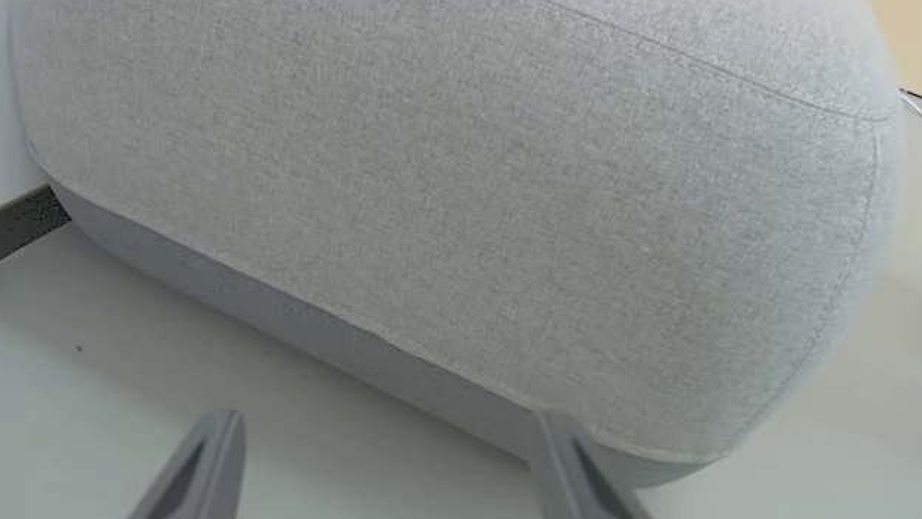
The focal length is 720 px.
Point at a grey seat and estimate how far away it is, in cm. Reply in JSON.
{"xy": [461, 131], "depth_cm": 37.5}
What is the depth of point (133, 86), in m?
0.45
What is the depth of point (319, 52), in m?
0.39
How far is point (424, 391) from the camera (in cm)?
51.0
